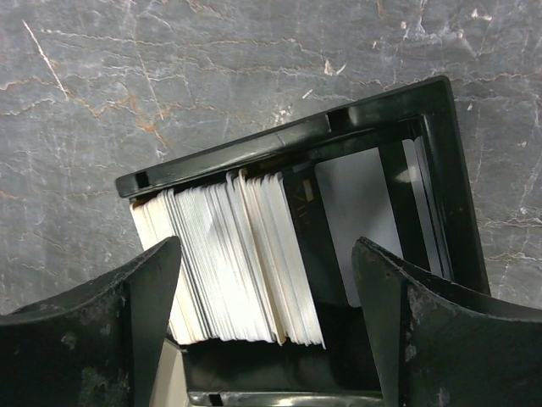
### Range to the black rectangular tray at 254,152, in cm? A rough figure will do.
13 cm or so.

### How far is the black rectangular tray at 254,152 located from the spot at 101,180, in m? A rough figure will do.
Around 0.19 m.

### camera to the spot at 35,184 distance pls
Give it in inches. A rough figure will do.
The camera is 11 in from the spot at 35,184.

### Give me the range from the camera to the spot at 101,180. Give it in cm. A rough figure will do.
Maybe 26 cm.

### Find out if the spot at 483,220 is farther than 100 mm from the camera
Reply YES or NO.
YES

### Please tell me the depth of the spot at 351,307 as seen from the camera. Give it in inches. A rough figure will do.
8 in from the camera.

